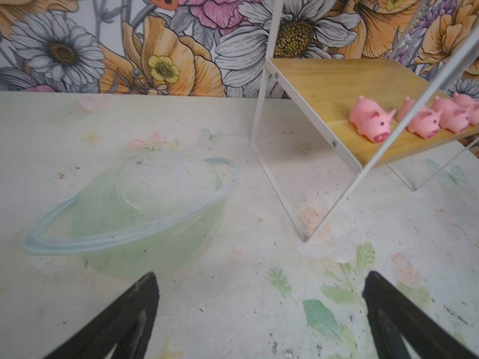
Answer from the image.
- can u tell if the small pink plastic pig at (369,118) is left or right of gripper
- right
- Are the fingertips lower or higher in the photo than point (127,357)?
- higher
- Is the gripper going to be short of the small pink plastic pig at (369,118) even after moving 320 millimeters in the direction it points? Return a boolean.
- false
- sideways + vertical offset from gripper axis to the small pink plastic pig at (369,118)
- right: 108 millimeters, then up: 35 millimeters
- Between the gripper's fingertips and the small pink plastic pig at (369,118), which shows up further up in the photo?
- the small pink plastic pig at (369,118)
